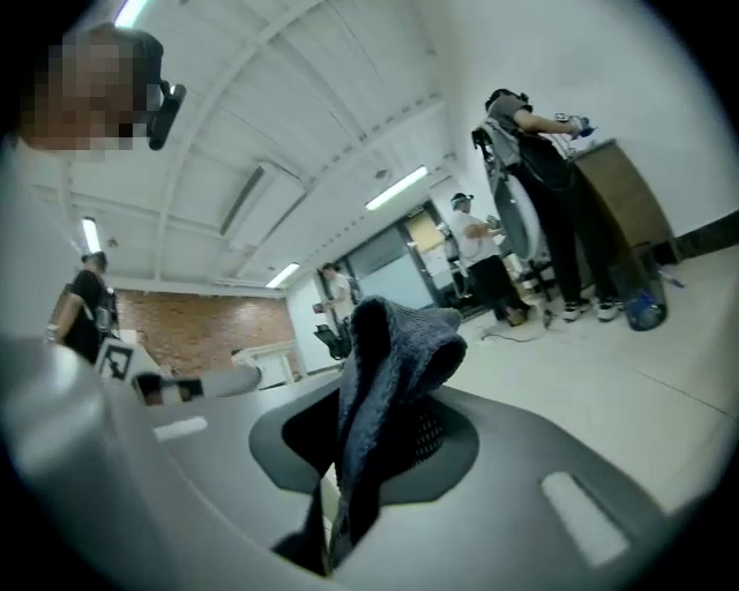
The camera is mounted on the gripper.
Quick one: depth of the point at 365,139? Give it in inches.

80.8 in

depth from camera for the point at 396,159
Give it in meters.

2.582 m

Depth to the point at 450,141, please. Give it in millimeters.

2360 mm

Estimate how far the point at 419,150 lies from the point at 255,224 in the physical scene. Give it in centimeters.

302.4 cm

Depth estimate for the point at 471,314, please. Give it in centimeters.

296.1 cm

